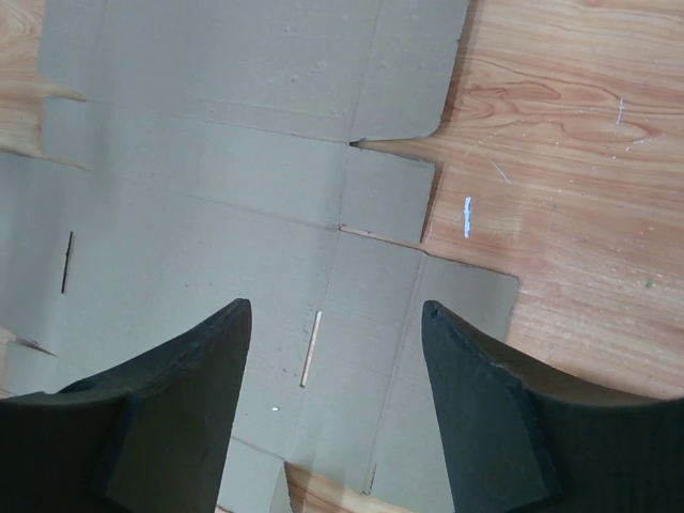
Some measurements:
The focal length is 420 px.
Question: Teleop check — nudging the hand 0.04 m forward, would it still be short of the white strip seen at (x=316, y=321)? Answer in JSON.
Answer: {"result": true}

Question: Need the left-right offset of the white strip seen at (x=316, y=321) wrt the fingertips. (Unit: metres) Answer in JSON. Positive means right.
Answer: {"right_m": -0.010}

